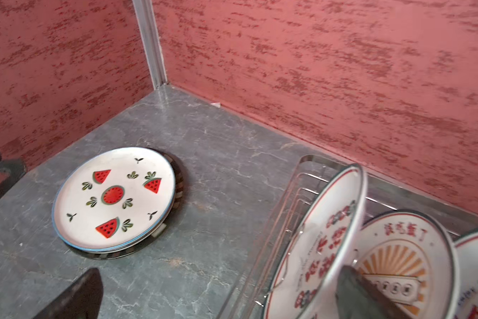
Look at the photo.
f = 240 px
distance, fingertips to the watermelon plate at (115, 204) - 0.37m
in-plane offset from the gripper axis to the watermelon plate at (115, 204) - 0.17m to the left, 0.19m down
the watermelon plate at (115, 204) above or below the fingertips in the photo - above
